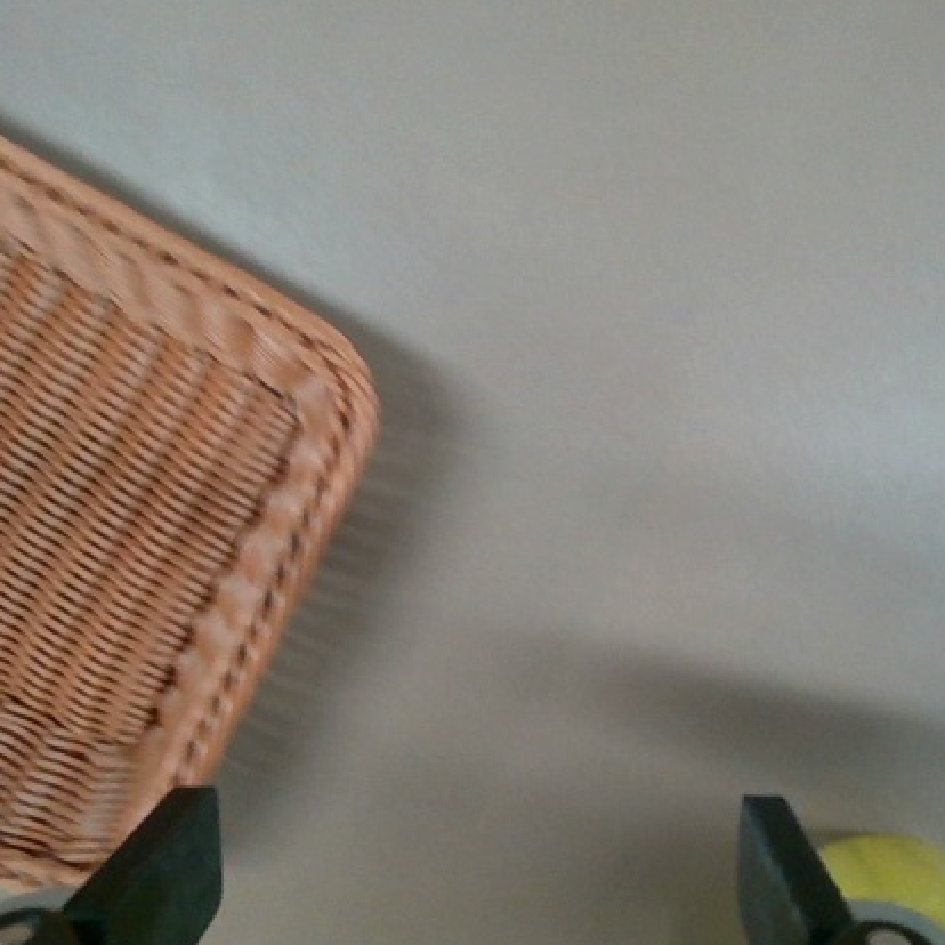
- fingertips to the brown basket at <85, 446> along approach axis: 206 millimeters
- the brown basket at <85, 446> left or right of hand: left
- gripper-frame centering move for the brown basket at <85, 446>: 176 millimeters to the left; 70 millimeters up
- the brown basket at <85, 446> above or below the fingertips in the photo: above
